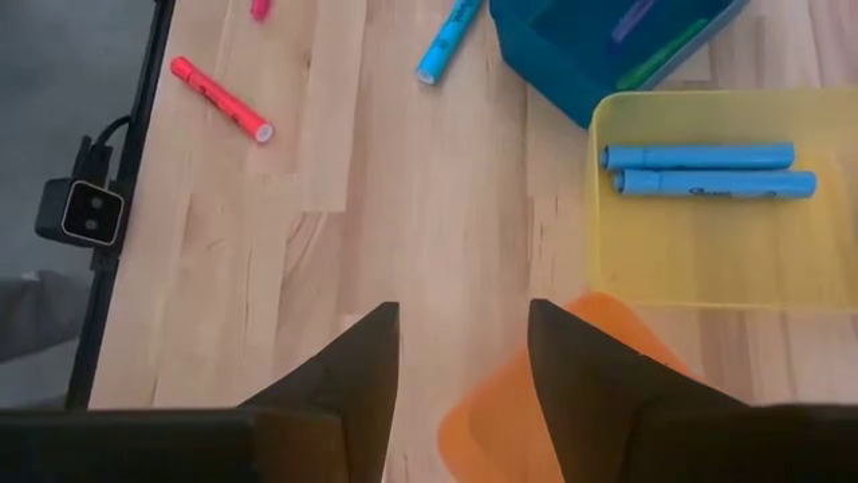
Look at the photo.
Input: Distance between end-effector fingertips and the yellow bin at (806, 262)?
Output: about 29.6 cm
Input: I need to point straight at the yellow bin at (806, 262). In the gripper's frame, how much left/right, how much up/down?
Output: right 23.9 cm; down 5.4 cm
